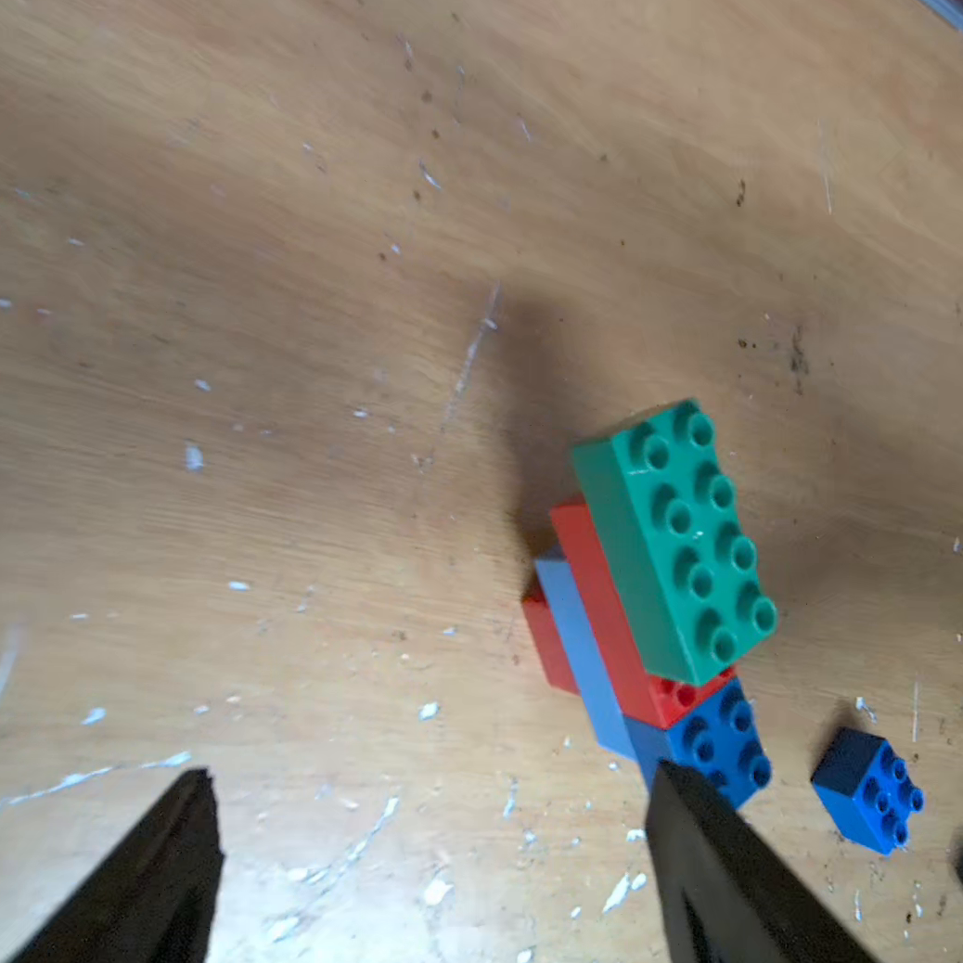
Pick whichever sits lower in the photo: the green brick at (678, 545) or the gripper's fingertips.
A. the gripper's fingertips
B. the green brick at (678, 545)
A
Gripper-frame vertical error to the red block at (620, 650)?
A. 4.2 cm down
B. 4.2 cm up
A
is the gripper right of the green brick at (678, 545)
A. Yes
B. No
B
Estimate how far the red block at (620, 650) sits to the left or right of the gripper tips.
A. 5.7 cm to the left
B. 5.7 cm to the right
B
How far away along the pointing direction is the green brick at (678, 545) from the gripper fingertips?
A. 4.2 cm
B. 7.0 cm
B
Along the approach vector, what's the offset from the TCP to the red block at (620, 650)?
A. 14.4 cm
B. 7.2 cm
B
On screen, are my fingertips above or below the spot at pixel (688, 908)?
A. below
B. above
B
